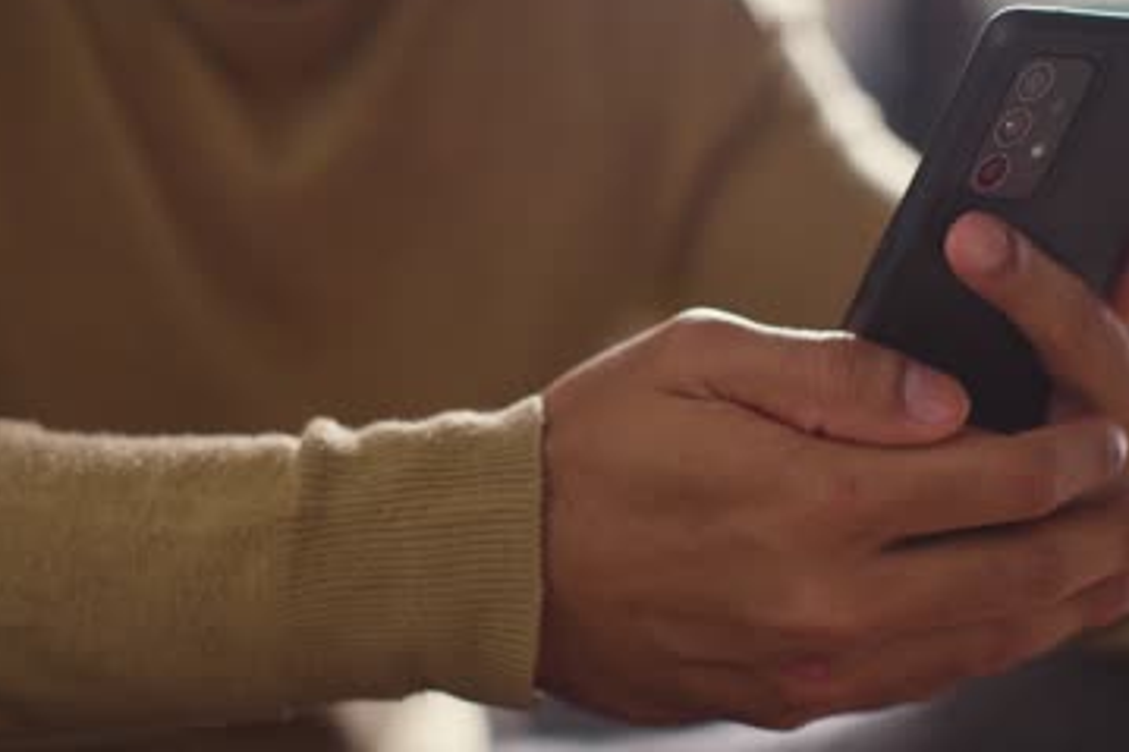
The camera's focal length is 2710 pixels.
Query: Quick one: is the ribbed knit cuff @ (419, 558) under 3 centimeters wide?
Result: No
Query: What distance separates the black smartphone @ (1039, 174) from the ribbed knit cuff @ (419, 558)?
Result: 18.9 centimeters
Query: Guess how far the ribbed knit cuff @ (419, 558) is from the lens.
Result: 68.7 centimeters
